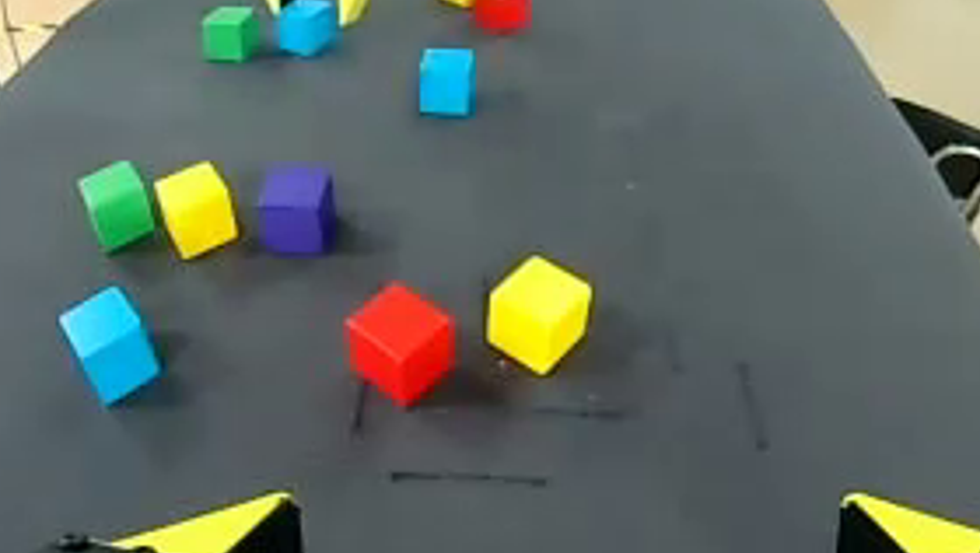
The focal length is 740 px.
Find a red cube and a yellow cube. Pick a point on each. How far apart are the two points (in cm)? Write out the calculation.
Red cube: at (400, 334), depth ≈ 27.1 cm
Yellow cube: at (540, 309), depth ≈ 29.2 cm
Offset in the image plane ≈ 5.2 cm
Depth offset = 29.2 − 27.1 = 2.1 cm
Straight-line distance = √(offset in the image plane² + depth offset²) = √(5.2² + 2.1²) = 5.6 cm
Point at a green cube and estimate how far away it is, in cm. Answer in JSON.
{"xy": [120, 201], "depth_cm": 30.4}
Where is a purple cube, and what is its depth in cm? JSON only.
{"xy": [299, 194], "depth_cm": 32.2}
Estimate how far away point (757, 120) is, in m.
0.48
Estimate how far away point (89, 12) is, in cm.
49.9
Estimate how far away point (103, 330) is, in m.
0.24
